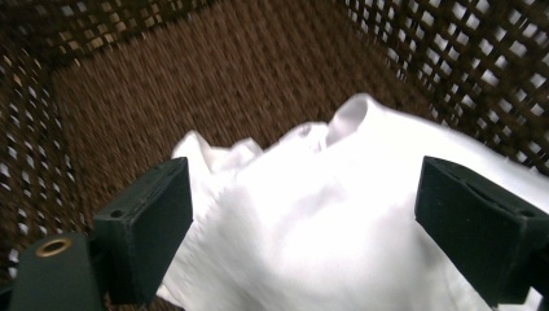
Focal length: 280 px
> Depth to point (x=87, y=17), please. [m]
roughly 0.228 m
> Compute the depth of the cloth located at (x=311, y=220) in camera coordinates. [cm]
roughly 11.1 cm
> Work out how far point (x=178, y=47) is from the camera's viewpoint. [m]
roughly 0.248 m
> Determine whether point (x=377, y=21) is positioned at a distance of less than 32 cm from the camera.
yes
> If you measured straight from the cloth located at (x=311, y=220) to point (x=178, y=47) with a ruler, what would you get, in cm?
roughly 20.8 cm
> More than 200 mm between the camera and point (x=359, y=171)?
no
